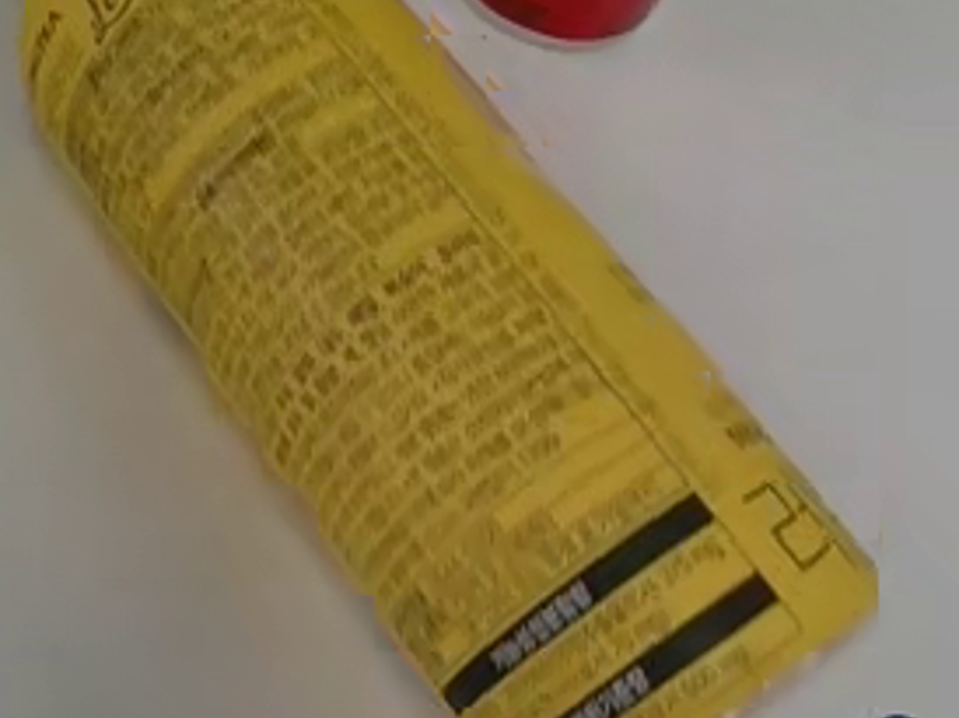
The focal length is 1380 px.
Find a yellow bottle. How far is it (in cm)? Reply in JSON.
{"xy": [411, 351], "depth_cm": 19.3}
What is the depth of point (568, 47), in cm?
31.4
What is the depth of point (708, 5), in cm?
33.4
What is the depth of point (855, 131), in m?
0.32
